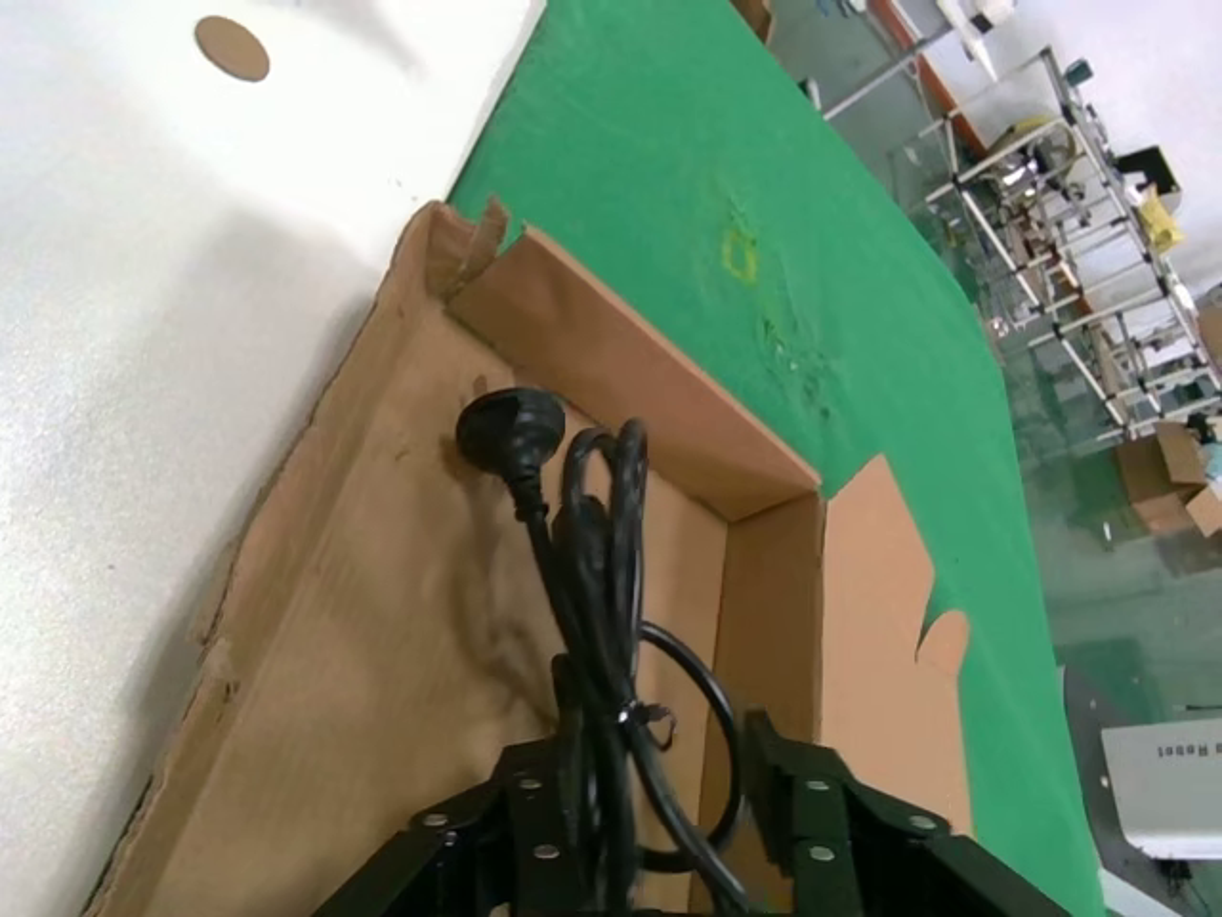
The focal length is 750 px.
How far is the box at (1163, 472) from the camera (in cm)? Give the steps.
Actual span ≈ 59.8 cm
Edge pixels: (1149, 438), (1186, 528)
Apparent span = √((1186 - 1149)² + (528 - 438)²) = 97 px
Depth = focal length × actual span / apparent span = 750 × 59.8 / 97 = 462.4 cm
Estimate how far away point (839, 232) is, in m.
0.610
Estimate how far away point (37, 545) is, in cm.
18.0
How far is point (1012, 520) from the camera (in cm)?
65.3
